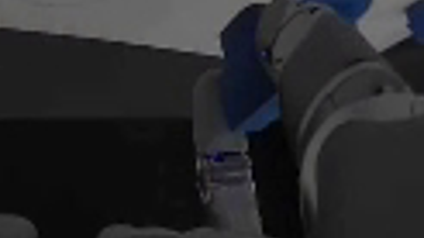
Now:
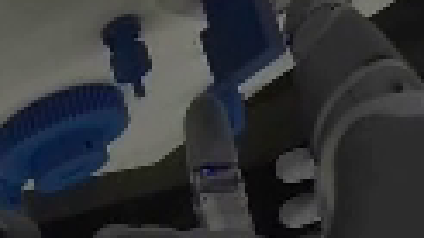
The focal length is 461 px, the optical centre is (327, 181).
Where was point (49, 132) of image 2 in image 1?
[328, 2]
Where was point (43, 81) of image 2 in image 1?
out of view
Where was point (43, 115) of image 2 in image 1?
out of view
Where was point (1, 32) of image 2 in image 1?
out of view
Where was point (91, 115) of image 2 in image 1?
out of view
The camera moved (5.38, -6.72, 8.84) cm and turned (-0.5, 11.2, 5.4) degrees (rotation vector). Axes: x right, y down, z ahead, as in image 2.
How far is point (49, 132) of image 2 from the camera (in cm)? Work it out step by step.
Match in image 1: (328, 2)
Lens distortion: too large to triangulate
Depth ≈ 16.4 cm
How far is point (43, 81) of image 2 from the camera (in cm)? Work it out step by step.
Match in image 1: out of view, so can't triangulate
Depth ≈ 15.1 cm
